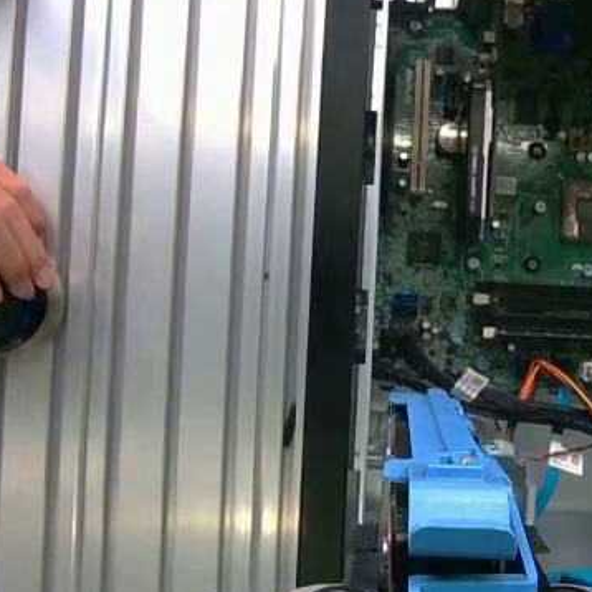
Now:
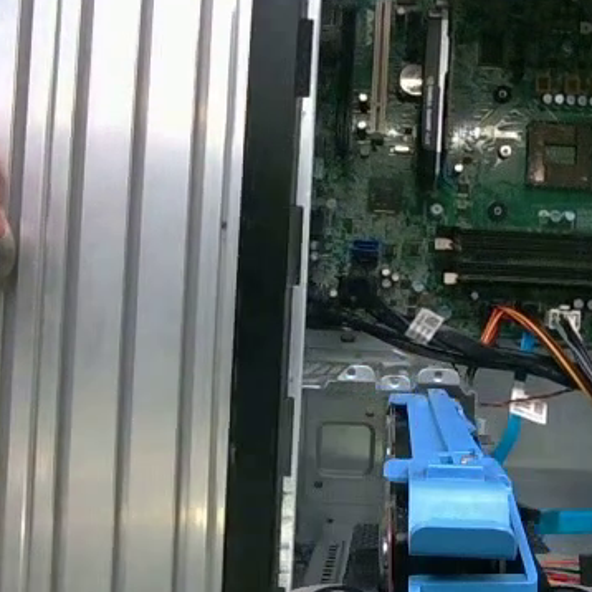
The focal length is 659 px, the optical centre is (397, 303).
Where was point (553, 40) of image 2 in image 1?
[585, 99]
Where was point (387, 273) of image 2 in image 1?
[427, 326]
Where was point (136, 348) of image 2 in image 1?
[181, 394]
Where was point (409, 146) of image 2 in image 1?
[447, 201]
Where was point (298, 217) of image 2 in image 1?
[363, 298]
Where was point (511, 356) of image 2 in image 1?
[549, 411]
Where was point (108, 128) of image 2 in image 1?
[154, 180]
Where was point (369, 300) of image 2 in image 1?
[410, 352]
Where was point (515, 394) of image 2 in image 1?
[553, 447]
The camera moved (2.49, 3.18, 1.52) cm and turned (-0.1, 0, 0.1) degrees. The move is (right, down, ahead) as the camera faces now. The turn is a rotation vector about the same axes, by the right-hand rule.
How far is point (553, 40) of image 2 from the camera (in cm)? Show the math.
In image 1: (585, 99)
Lens distortion: small
Corrected for the turn = (585, 99) rotated by (0.1, 0, -0.1) degrees = (585, 97)
Disparity in y = 97 - 40 = 57 px
Pixels from centre = 97 - 303 = -206 px
Depth = (focal length * move down - pixels from centre * move ahead) / disparity = (659 * 3.18 - (-206) * 1.52) / 57 = (2095.62 - (-313.12)) / 57 = 2408.74 / 57 = 42.3 cm
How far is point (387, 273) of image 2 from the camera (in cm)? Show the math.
In image 1: (427, 326)
Lens distortion: small
Corrected for the turn = (427, 326) rotated by (0.1, 0, -0.1) degrees = (427, 325)
Disparity in y = 325 - 273 = 52 px
Pixels from centre = 325 - 303 = 22 px
Depth = (focal length * move down - pixels from centre * move ahead) / disparity = (659 * 3.18 - 22 * 1.52) / 52 = (2095.62 - 33.44) / 52 = 2062.18 / 52 = 39.7 cm
